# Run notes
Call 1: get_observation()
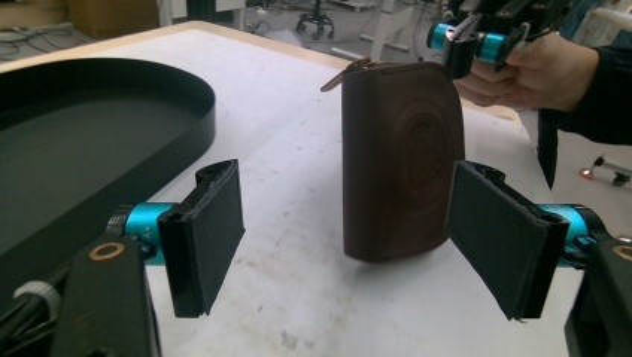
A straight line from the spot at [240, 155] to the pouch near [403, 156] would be 13.7 cm long.
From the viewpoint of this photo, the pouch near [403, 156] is 17.5 cm away.
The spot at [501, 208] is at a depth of 8.0 cm.
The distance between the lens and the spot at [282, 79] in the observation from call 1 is 39.9 cm.
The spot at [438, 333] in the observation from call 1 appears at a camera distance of 16.5 cm.
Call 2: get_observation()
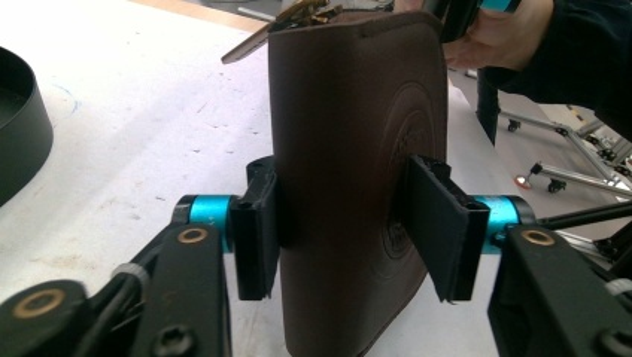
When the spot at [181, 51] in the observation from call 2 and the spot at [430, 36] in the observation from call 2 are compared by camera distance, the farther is the spot at [181, 51] in the observation from call 2.
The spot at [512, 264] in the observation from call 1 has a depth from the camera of 7.6 cm.
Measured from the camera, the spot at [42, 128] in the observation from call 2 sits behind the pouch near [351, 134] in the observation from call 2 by 8.1 cm.
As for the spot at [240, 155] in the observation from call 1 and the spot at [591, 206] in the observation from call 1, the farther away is the spot at [591, 206] in the observation from call 1.
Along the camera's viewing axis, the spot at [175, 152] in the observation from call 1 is 21.6 cm out.
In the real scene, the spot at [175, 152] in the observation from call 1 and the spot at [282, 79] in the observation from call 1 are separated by 21.7 cm, point to point.
